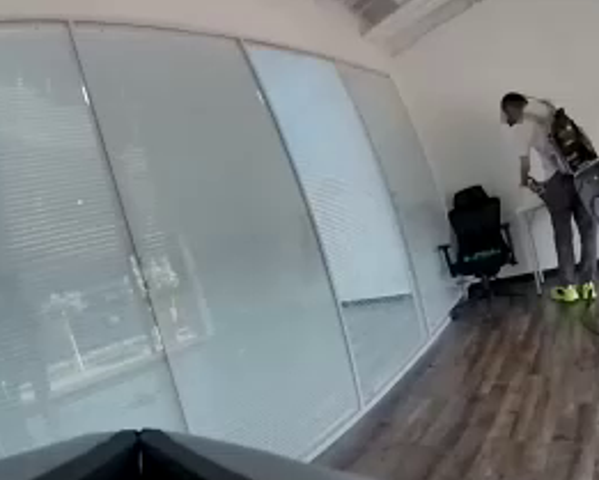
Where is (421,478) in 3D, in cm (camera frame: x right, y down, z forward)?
(65.9, 106.9, 154.1)

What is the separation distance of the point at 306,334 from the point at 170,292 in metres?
0.90

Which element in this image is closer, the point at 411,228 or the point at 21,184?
the point at 21,184

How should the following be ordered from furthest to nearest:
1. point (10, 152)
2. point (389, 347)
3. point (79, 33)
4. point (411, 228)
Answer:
point (411, 228) → point (389, 347) → point (79, 33) → point (10, 152)

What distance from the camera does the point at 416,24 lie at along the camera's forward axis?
408.0 cm

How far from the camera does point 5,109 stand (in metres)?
1.04

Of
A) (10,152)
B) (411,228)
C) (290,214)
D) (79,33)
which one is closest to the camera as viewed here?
(10,152)

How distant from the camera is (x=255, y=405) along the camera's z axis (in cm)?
164.6

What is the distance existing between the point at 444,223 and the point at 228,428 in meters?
3.43

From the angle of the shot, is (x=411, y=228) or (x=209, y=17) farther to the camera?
(x=411, y=228)

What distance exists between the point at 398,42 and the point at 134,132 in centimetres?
398.7

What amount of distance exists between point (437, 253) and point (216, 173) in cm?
273.5

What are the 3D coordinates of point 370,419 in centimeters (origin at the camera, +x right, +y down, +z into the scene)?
(51.4, 110.1, 219.2)

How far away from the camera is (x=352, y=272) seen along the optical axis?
2.51 metres

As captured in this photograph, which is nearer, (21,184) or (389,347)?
(21,184)

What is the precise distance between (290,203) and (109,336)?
135.8 centimetres

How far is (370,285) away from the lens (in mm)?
2653

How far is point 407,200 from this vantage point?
351.4 cm

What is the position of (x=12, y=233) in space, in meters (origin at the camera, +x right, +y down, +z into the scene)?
(-1.027, -0.045, 0.969)

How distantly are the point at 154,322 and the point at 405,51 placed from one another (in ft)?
14.73

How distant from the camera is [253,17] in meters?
2.55

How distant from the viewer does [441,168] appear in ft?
14.17

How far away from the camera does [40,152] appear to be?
3.669 ft
